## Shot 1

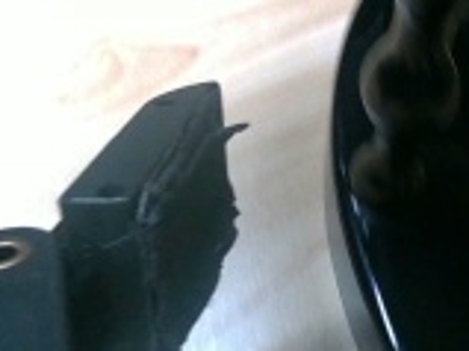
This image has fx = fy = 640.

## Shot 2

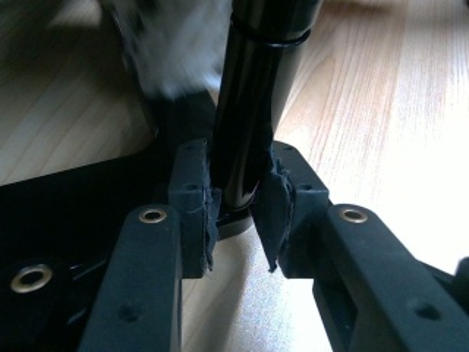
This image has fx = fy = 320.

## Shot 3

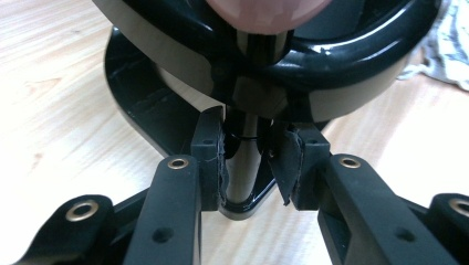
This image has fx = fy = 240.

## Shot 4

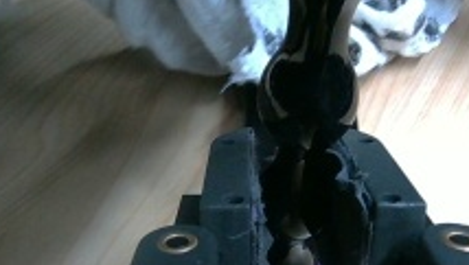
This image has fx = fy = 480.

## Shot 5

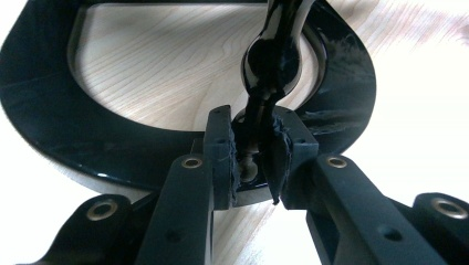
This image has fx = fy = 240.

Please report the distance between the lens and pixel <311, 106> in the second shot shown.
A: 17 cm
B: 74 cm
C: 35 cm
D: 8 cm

A

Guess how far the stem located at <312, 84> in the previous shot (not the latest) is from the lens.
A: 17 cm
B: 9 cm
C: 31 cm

B

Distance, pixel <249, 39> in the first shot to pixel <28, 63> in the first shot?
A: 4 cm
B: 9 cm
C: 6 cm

C

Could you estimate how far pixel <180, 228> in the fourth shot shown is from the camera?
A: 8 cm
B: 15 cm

A

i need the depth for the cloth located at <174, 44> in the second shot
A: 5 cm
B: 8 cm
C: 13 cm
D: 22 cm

C

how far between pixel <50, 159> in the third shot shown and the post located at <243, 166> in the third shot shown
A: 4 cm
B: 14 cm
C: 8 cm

B

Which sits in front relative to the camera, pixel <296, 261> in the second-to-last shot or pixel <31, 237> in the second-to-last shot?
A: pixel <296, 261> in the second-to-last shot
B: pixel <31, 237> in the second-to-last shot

A

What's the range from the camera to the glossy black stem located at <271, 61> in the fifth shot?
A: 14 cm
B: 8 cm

B

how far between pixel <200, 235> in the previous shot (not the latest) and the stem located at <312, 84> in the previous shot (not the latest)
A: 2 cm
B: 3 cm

B

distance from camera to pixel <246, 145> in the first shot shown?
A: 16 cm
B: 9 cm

A

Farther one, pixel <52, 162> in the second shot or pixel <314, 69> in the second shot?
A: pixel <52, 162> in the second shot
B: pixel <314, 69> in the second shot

B

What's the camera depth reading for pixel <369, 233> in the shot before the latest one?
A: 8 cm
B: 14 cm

A

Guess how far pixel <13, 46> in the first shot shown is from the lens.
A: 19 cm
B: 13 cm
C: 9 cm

A

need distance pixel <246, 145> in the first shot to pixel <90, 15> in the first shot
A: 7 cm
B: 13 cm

A

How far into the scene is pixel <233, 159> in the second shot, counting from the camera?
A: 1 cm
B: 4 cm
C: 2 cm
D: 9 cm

D

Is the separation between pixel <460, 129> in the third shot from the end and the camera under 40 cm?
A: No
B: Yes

B

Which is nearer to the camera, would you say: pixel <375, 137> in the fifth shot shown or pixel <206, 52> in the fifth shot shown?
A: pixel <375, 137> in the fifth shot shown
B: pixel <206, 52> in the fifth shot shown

A

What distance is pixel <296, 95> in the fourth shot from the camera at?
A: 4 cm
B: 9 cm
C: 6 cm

B

